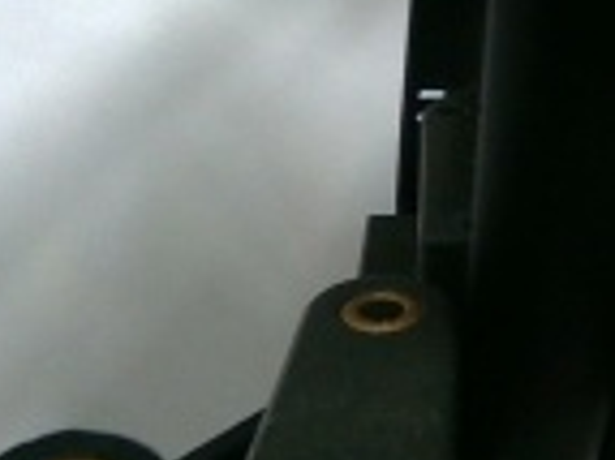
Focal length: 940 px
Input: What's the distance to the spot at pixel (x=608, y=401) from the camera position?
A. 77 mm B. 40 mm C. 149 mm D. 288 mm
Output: A.
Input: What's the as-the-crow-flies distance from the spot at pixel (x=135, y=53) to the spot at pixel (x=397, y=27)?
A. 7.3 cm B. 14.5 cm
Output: A.
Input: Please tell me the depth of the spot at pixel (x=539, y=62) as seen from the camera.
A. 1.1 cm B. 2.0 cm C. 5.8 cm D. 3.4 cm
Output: C.
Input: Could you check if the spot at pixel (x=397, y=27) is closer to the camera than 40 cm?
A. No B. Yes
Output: B.
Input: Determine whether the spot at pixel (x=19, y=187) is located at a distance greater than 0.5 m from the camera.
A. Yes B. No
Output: B.
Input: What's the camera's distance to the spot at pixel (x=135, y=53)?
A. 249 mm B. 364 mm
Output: A.
